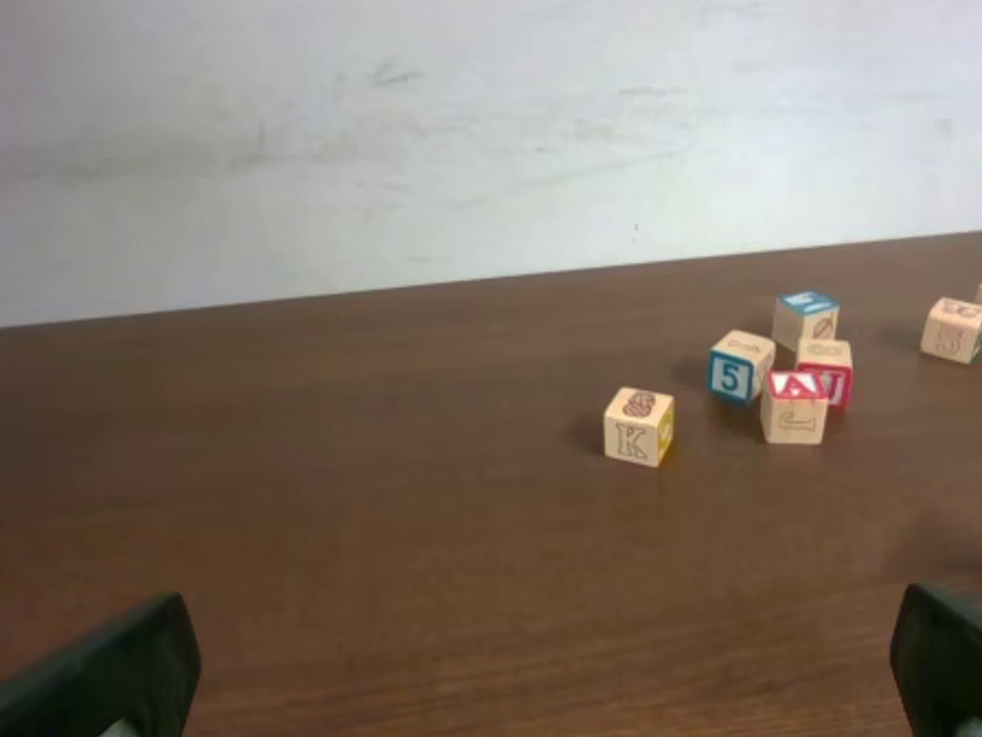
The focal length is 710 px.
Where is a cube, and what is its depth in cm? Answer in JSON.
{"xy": [643, 409], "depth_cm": 38.1}
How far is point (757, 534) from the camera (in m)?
0.340
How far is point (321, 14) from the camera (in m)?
0.506
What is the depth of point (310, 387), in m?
0.479
